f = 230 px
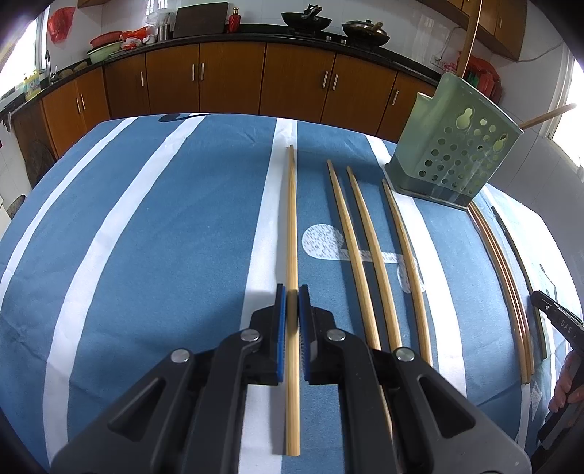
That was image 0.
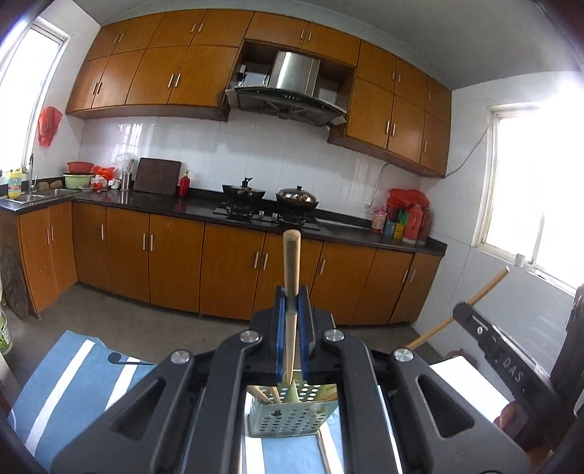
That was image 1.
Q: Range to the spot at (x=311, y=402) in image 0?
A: 3.7 inches
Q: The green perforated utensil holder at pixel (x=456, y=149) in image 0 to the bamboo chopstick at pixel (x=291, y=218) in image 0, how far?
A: 7.3 inches
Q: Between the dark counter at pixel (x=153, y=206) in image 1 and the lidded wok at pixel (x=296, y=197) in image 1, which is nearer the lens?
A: the dark counter
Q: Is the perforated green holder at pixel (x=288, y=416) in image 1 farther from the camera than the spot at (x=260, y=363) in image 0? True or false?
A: true
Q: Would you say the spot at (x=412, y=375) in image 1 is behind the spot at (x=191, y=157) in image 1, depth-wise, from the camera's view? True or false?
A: false
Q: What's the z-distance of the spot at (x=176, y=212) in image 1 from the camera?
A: 48.8 inches
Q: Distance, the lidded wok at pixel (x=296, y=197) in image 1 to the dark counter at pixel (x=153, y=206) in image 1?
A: 38.5 inches
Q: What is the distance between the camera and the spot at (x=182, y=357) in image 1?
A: 2.5 inches
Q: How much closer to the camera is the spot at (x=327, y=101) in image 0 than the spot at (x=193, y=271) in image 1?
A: 8.5 inches
